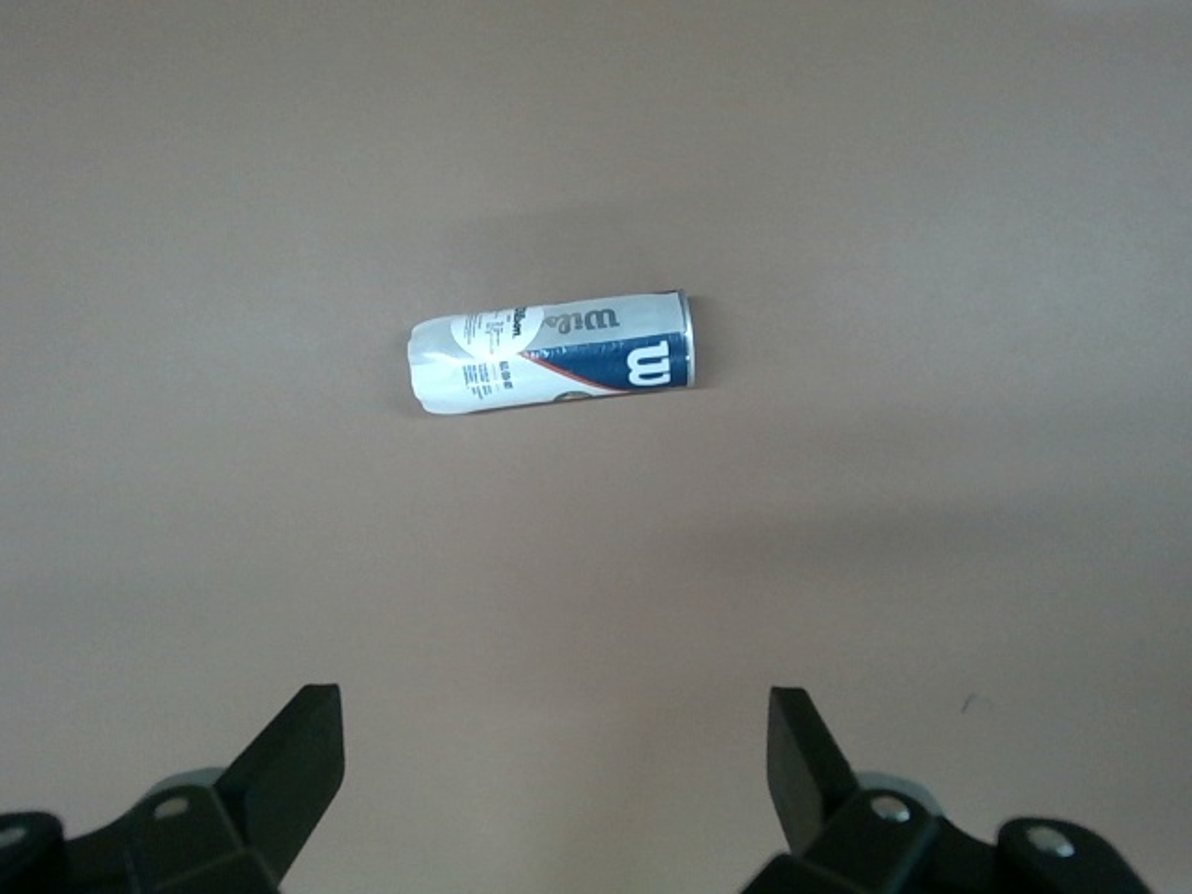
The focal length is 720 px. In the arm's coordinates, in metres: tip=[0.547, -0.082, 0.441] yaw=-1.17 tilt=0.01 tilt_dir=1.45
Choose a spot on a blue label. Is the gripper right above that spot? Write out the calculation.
Blue label: at (652, 362)
Going straight down, the gripper lands at: (595, 485)
Error right in the picture ≈ 0.045 m
Error up in the picture ≈ 0.098 m
Picture right, in the arm's axes = (cos(yaw), sin(yaw)) = (cos(-1.17), sin(-1.17)) = (0.390, -0.921)
Picture up, in the arm's axes = (-sin(yaw), cos(yaw)) = (0.921, 0.390)
Move = error right × picture right + error up × picture up = 0.045 × (0.390, -0.921) + 0.098 × (0.921, 0.390) = (0.108, -0.003) m
Goal = tip + move = (0.547, -0.082) + (0.108, -0.003) = (0.655, -0.085) m
Length of the move = √(0.108² + (-0.003)²) = 0.108 m
Lined up (within 0.02 m)? 0.108 ≥ 0.02, so no
